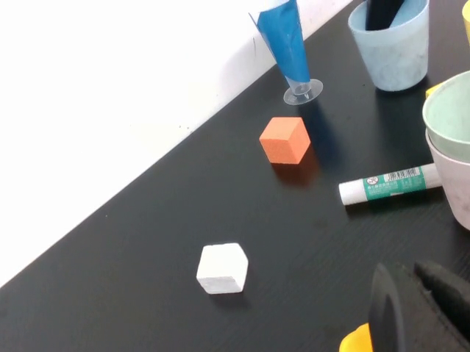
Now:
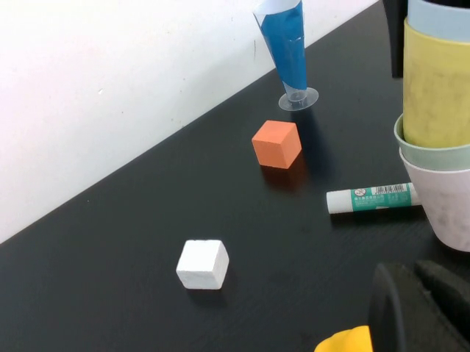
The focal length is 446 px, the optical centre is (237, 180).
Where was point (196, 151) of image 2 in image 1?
[206, 155]
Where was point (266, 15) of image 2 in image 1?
[261, 12]
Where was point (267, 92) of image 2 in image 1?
[271, 88]
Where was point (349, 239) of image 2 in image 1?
[366, 229]
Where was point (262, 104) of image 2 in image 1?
[268, 101]
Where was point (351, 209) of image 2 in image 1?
[365, 199]
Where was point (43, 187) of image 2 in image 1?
[62, 207]
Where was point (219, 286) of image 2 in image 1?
[240, 289]
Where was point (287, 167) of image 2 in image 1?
[298, 162]
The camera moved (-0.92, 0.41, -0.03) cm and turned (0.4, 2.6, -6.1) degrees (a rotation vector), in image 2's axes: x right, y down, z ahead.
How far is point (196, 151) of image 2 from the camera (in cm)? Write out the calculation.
In image 1: (206, 155)
Lens distortion: small
Without the rotation = (206, 155) rotated by (-0.4, -2.6, 6.1) degrees = (188, 154)
Shift in x = 188 - 196 = -8 px, too small to triangulate
Depth ≈ 58.4 cm
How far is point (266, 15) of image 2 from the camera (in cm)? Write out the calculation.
In image 1: (261, 12)
Lens distortion: small
Without the rotation = (261, 12) rotated by (-0.4, -2.6, 6.1) degrees = (258, 18)
Shift in x = 258 - 266 = -8 px, too small to triangulate
Depth ≈ 49.3 cm
